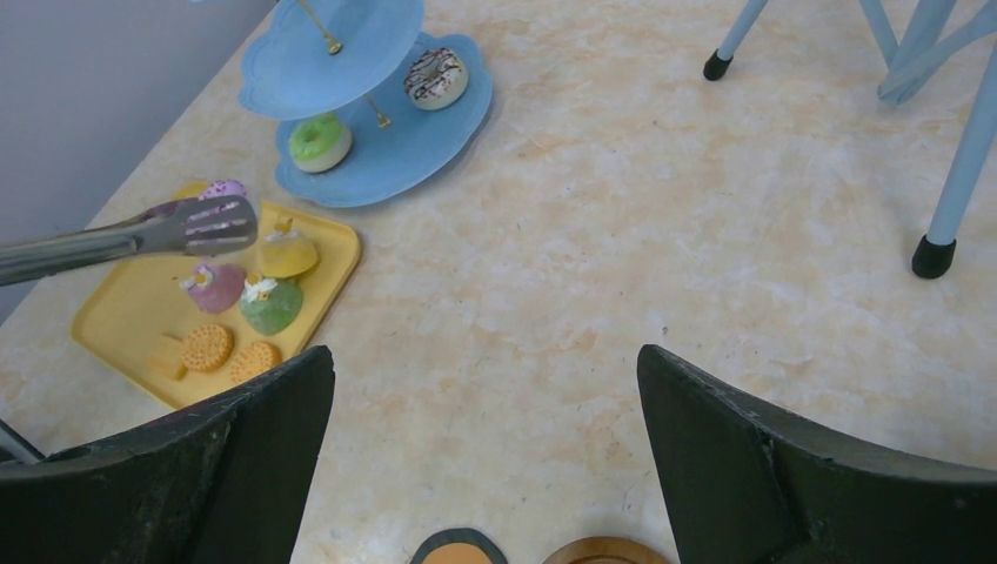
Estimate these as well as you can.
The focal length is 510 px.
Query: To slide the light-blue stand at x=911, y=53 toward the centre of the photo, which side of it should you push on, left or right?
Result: right
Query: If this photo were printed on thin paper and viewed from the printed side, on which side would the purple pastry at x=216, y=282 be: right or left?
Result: left
